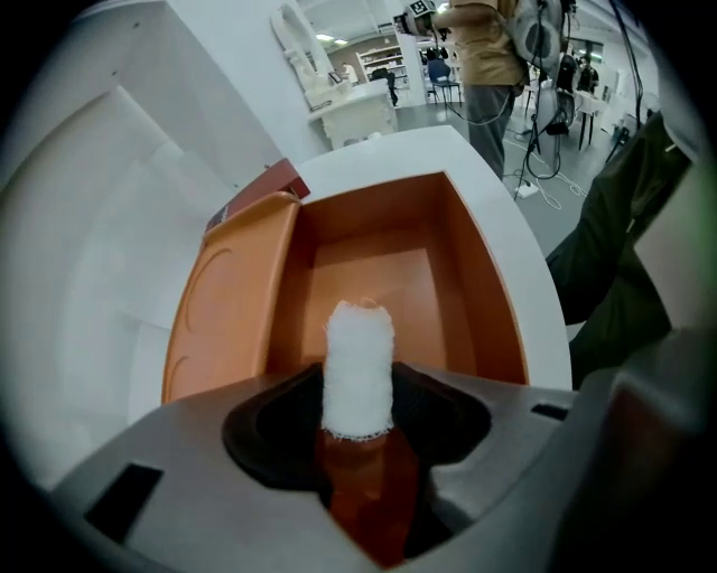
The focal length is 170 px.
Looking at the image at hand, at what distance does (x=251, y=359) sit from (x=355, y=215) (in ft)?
0.424

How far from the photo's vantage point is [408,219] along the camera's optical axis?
0.465 feet

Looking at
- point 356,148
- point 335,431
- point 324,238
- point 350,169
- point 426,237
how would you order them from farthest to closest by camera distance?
1. point 356,148
2. point 350,169
3. point 324,238
4. point 426,237
5. point 335,431

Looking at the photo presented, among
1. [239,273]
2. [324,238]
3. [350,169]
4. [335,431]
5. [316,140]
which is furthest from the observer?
[316,140]

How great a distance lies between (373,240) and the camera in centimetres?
15.7

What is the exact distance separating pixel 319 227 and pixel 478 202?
0.540 ft

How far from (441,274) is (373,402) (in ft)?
0.337

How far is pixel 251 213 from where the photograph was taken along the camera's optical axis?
129 mm

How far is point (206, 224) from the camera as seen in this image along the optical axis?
330mm

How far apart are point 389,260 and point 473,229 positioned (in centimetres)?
7.4

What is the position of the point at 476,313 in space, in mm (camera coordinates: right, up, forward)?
(75, -19, 91)

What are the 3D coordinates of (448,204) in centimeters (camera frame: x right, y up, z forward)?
(6.7, 5.8, 10.7)

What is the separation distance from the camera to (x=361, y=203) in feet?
0.419

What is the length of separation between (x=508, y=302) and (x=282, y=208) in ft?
0.517

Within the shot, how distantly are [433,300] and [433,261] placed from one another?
34 millimetres

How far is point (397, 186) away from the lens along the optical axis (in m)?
0.113

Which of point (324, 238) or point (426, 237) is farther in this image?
point (324, 238)

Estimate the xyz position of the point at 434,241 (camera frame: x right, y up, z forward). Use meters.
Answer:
(0.068, 0.038, 0.138)

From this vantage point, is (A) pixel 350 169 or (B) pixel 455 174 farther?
(A) pixel 350 169

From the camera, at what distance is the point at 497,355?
0.068m

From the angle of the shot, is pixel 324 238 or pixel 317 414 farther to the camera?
pixel 324 238

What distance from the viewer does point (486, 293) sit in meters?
0.077

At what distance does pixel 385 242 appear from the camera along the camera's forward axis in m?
0.152
